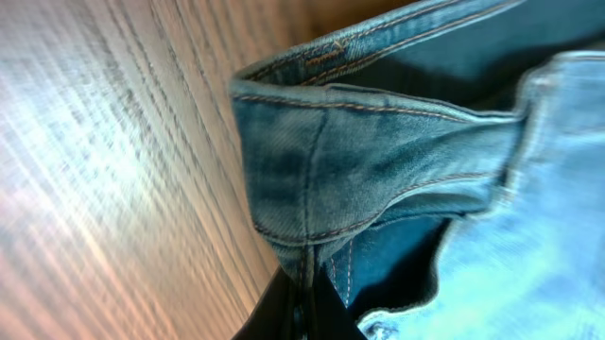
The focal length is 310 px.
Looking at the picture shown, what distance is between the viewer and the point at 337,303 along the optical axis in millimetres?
68

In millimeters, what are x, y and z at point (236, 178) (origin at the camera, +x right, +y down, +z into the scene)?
(-29, 3, 135)

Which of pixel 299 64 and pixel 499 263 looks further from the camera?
pixel 499 263

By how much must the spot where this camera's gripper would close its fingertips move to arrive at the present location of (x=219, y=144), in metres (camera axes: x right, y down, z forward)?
(-0.034, -0.045, 0.032)

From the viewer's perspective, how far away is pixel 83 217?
13.1 cm

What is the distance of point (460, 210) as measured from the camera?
0.502ft

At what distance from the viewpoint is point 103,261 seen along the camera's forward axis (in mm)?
143

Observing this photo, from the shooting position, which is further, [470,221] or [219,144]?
[470,221]

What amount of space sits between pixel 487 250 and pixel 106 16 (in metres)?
0.205

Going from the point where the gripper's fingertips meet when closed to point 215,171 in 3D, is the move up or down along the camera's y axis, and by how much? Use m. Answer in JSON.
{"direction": "up", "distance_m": 0.034}

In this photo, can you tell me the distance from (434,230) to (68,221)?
6.71 inches

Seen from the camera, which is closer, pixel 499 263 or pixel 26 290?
pixel 26 290

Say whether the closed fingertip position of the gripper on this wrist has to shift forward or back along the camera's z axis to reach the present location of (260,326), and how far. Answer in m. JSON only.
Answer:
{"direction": "back", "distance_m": 0.037}

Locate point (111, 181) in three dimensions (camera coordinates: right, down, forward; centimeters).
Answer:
(-8.0, 0.4, 12.6)

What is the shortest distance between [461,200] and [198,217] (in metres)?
0.126

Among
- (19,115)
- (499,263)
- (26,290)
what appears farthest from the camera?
(499,263)

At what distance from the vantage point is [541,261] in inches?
7.17

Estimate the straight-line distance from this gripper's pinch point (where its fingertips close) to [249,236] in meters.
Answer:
0.062

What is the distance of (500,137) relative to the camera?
135 mm

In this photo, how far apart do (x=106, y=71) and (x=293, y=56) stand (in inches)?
2.61

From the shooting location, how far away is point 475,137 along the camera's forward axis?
132mm

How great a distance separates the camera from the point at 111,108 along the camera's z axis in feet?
0.371

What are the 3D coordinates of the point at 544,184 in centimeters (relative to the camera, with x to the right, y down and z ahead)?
(12.3, 0.7, 15.6)

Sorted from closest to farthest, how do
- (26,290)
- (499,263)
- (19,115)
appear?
1. (19,115)
2. (26,290)
3. (499,263)

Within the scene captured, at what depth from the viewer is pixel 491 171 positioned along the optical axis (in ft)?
0.470

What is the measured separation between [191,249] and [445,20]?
147mm
